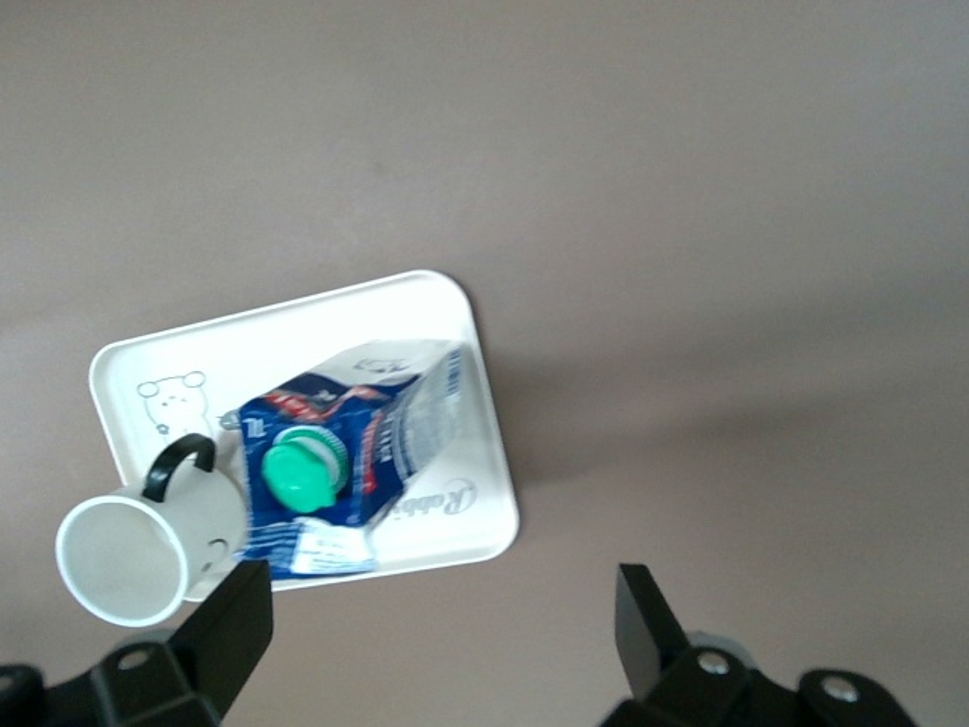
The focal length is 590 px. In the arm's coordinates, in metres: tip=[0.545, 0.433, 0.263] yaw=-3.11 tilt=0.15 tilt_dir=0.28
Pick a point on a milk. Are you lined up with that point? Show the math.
Milk: pixel (339, 464)
Going straight down, the gripper lands at: (523, 392)
Error right in the image ≈ -0.060 m
Error up in the image ≈ 0.009 m (measured in the arm's xy plane; from this camera angle, the point appears below the landing spot)
Image right, in the arm's axes = (cos(yaw), sin(yaw)) = (cos(-3.11), sin(-3.11)) = (-1.000, -0.032)
Image up, in the arm's axes = (-sin(yaw), cos(yaw)) = (0.032, -1.000)
Move = error right · image right + error up · image up = -0.060 · (-1.000, -0.032) + 0.009 · (0.032, -1.000) = (0.060, -0.007) m
Goal = tip + move = (0.545, 0.433) + (0.060, -0.007) = (0.605, 0.426) m
Distance to move = √(0.060² + (-0.007)²) = 0.060 m
Lined up (within 0.02 m)? 0.060 ≥ 0.02, so no
